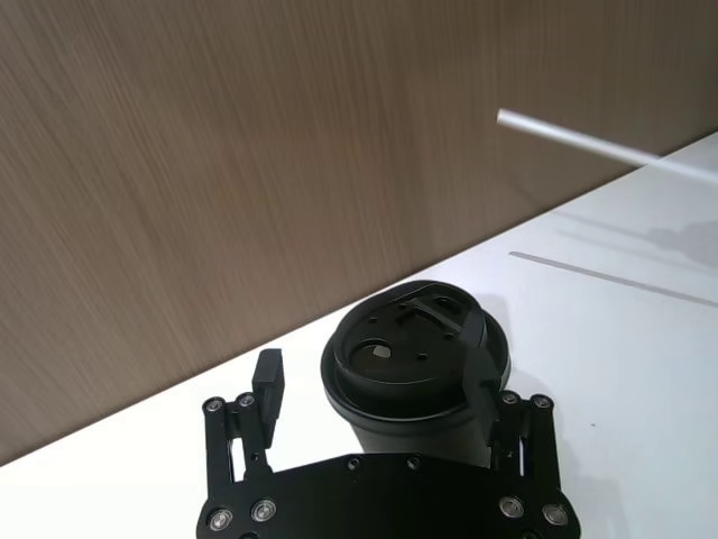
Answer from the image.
Operator: Which of point (453, 81) and point (186, 485) is at the greater distance from the camera?
Robot: point (453, 81)
Operator: In three-dimensional space, how far apart are point (435, 154) and point (186, 485)?
Robot: around 32.7cm
Operator: Estimate the camera's range to point (34, 410).
Robot: around 34.0cm
Operator: Q: distance between point (25, 441) and point (453, 81)?
Robot: around 45.6cm
Operator: In this picture, how far from the camera is point (66, 412)?
Robot: around 35.2cm
Operator: Based on this photo, what's the distance between point (34, 410) and point (511, 21)?
Robot: around 49.9cm
Operator: What's the depth to point (25, 441)?
Robot: around 35.0cm
